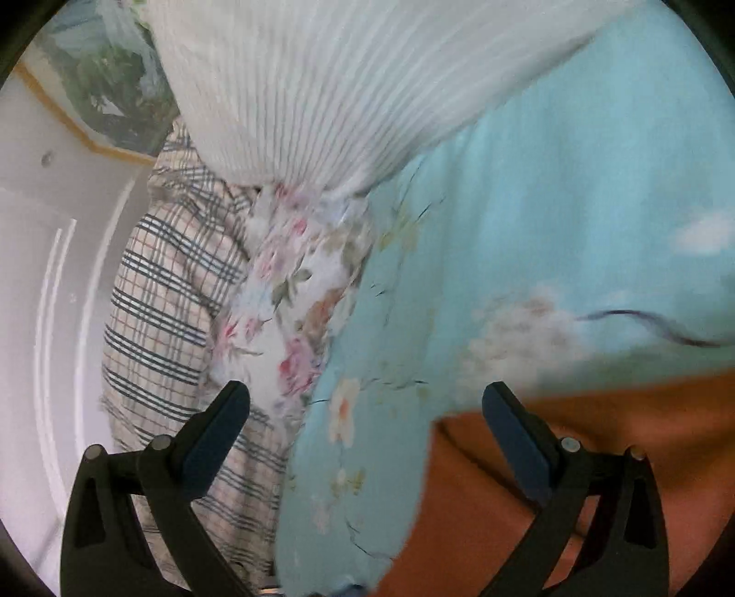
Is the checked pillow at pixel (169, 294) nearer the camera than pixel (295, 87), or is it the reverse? Pixel (295, 87).
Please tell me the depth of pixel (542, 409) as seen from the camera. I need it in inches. Approximately 4.4 in.
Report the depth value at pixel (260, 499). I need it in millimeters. Approximately 433 mm.
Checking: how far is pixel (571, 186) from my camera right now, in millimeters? Approximately 115 mm.
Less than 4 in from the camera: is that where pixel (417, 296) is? No.
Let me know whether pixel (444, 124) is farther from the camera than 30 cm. No.
